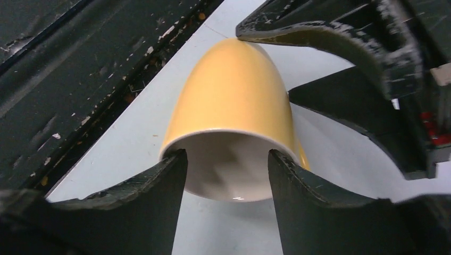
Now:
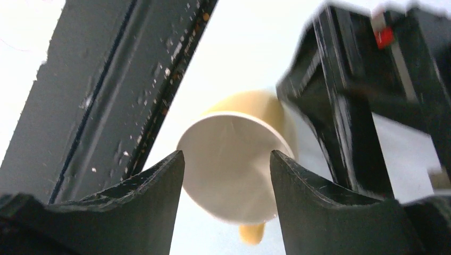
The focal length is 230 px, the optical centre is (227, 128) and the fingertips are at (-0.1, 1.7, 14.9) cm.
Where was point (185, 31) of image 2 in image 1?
[181, 16]
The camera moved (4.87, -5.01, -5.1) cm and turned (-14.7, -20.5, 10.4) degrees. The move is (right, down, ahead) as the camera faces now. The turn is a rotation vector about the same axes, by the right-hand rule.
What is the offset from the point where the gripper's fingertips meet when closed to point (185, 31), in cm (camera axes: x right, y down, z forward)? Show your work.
Match in image 1: (181, 16)
Lens distortion: small
Corrected for the turn = (181, 16) rotated by (14.7, 20.5, -10.4) degrees = (235, -61)
Shift in y = -61 - 31 = -92 px
Pixels from centre = -61 - 128 = -189 px
Depth = (focal length * move down - pixels from centre * move ahead) / shift = (230 * (-5.01) - (-189) * (-5.1)) / (-92) = (-1152.3 - 963.9) / (-92) = -2116.2 / (-92) = 23.0 cm
Right of the camera = (x - centre x) * depth / focal length = (185 - 227) * 23.0 / 230 = -4.2 cm
Down from the camera = (y - centre y) * depth / focal length = (31 - 128) * 23.0 / 230 = -9.7 cm
From the fingertips = (right, down, depth) - fingertips = (-4.2, -9.7, 23.0) - (-0.1, 1.7, 14.9) = (-4.1, -11.4, 8.1) cm
Would closing now pinch that exact spot? no
